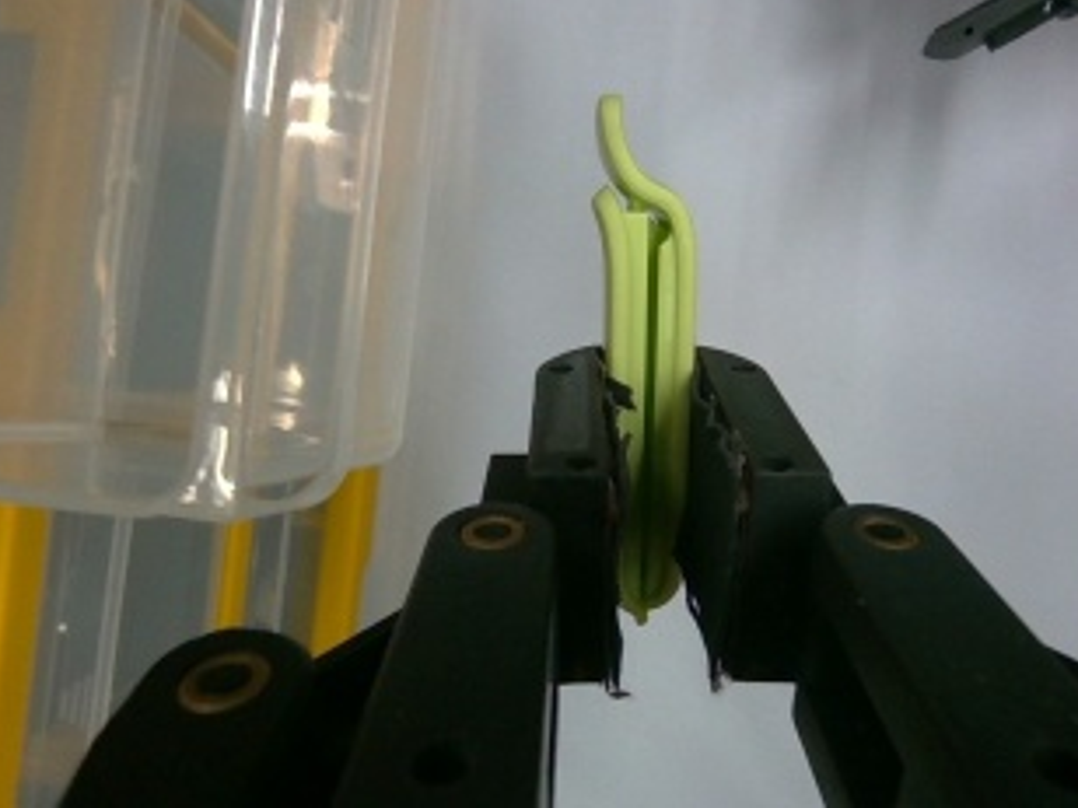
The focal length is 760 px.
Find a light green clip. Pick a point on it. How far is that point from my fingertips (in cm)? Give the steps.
Where the fingertips would meet: pixel (642, 432), depth: about 11.2 cm
Light green clip: pixel (642, 222), depth: about 9.9 cm
Ahead = object depth - fingertip depth = 9.9 - 11.2 = -1.3 cm
Right of the fingertips: about -0.1 cm
Down from the fingertips: about -2.8 cm
Total distance = sqrt(ahead^2 + right^2 + down^2) = sqrt((-1.3)^2 + (-0.1)^2 + (-2.8)^2) = 3.1 cm
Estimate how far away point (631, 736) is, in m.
0.36
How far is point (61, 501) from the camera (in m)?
0.17
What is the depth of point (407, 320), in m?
0.38
